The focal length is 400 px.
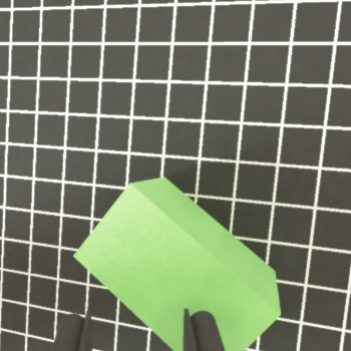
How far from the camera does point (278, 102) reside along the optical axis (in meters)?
0.197

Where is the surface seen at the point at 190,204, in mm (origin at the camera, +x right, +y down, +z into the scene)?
(7, 15, 195)

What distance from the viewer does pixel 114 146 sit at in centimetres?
21.5

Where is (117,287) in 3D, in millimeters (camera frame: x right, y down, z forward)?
(-23, 45, 156)

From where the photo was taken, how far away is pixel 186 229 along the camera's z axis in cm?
15.3

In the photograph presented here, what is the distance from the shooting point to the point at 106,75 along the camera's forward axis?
0.215 metres

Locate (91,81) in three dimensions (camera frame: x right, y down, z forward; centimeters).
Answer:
(-4.6, -5.1, 21.7)

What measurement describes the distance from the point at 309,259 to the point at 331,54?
0.097 m

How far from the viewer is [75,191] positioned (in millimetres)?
221

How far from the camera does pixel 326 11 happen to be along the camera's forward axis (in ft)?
0.629

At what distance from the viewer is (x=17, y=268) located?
23.1 cm

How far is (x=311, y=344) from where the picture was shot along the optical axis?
0.198 metres

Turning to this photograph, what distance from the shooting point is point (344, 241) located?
19.4 centimetres

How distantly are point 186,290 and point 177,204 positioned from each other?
40 millimetres
